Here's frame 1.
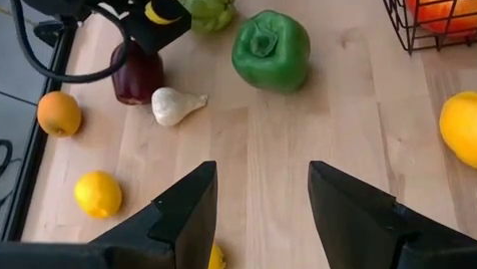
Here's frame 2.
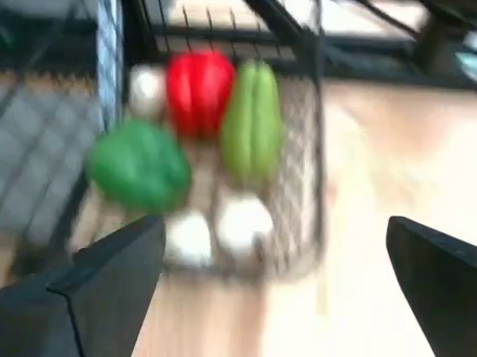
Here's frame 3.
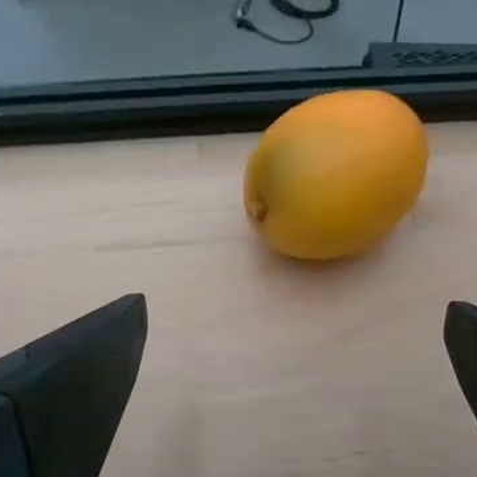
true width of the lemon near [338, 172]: 65 millimetres.
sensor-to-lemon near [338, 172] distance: 143 millimetres.
